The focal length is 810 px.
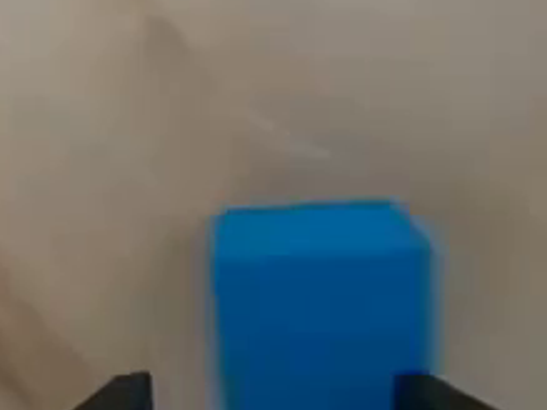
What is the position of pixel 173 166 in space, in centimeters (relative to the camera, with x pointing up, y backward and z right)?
(0.6, -13.5, -1.7)

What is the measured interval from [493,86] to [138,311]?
71 mm

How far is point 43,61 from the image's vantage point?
0.424 ft

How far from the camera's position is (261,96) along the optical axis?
0.13 m

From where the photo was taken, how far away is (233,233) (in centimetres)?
12.1

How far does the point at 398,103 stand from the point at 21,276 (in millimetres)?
70

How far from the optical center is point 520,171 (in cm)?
14.1

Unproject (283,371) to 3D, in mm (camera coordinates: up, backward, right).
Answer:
(-22, -108, 1)

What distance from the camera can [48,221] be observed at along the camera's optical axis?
0.14 m

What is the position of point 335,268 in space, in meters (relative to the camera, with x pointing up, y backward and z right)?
(-0.008, -0.106, 0.008)

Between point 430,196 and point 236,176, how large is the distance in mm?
33

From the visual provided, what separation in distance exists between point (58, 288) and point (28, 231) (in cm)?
1.1

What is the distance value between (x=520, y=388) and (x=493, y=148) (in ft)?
0.15

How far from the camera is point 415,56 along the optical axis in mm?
135

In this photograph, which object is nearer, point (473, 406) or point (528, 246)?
point (473, 406)

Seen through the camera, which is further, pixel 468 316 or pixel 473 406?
pixel 468 316

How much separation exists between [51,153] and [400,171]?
59 millimetres

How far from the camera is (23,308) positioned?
13.8cm

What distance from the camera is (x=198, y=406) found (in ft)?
0.48

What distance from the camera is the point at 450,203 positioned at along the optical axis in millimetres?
141
